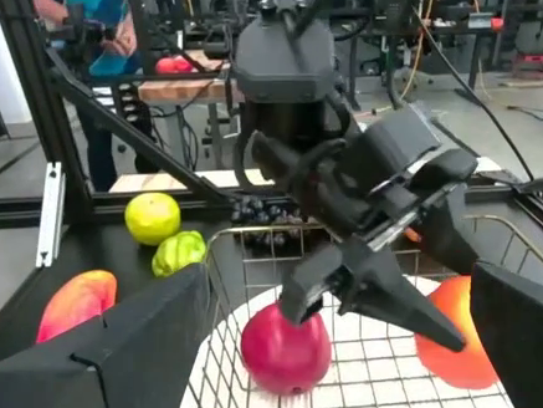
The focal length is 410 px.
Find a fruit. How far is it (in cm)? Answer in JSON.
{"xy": [153, 207], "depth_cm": 55.5}
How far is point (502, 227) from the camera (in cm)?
60.8
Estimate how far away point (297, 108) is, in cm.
25.0
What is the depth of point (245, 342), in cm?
34.6
